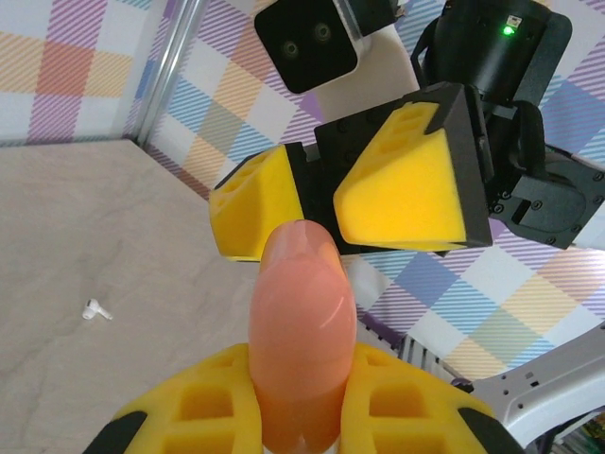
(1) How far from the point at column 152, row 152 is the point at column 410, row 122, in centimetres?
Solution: ~86.0 cm
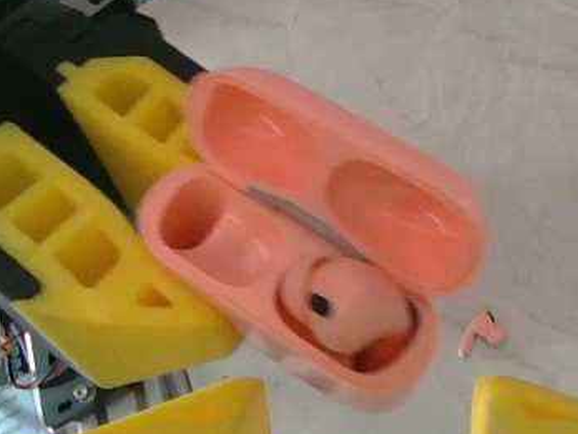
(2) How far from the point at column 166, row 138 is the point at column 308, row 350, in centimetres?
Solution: ~5.9 cm
